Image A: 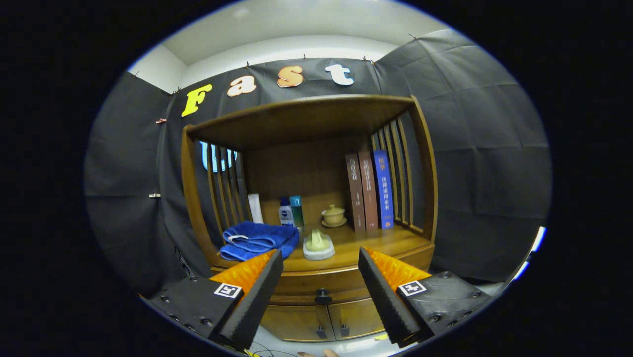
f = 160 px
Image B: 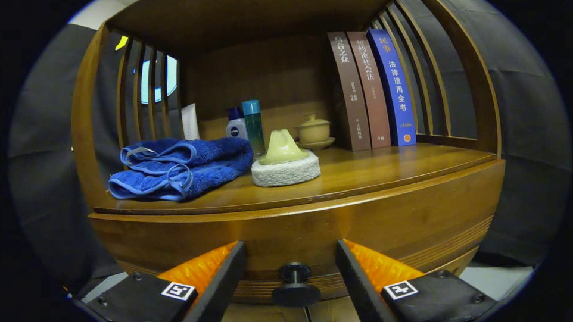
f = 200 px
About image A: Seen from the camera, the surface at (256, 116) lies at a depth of 0.307 m.
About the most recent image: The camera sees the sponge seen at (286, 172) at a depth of 0.186 m.
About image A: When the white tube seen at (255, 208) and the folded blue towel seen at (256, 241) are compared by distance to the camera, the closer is the folded blue towel.
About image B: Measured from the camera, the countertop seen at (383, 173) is 0.169 m away.
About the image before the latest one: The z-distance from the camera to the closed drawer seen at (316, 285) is 0.279 m.
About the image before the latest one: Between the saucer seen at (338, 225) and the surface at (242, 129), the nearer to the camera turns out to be the surface at (242, 129).
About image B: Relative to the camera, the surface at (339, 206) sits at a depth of 0.127 m.
